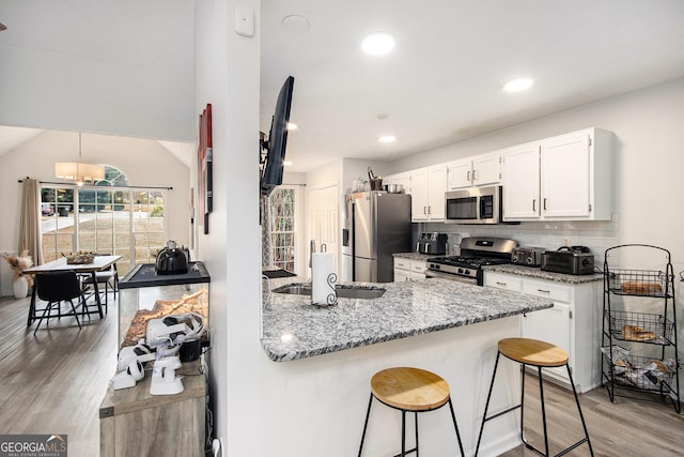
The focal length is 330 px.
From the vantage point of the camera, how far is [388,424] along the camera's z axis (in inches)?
60.5

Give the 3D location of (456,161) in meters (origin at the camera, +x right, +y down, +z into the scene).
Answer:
(1.35, -0.79, 3.88)

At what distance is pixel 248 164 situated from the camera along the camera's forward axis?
1208mm

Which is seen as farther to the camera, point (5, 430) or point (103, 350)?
point (103, 350)

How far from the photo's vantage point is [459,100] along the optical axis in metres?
2.87

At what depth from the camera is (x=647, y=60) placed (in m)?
2.19

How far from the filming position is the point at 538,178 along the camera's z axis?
10.0ft

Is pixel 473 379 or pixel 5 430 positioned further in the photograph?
pixel 5 430

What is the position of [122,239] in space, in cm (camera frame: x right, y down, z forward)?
(-440, 21, 664)

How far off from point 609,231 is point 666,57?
4.39 feet

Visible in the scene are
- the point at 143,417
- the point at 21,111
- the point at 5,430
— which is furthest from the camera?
the point at 21,111

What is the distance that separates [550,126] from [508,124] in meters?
0.42

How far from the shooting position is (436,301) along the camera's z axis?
175 cm

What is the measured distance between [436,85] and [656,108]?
1.70m

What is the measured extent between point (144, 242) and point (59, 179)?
5.93 ft

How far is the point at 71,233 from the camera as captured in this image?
633 cm

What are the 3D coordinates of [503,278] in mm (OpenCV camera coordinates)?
(1512, 469, 3094)

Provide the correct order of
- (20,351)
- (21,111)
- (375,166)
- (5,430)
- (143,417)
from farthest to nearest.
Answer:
(375,166), (20,351), (21,111), (5,430), (143,417)

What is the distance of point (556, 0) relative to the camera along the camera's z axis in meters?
1.61

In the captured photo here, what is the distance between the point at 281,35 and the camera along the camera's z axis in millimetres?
1900

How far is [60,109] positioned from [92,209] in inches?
182

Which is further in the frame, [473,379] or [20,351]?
[20,351]

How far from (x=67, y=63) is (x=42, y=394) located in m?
2.61
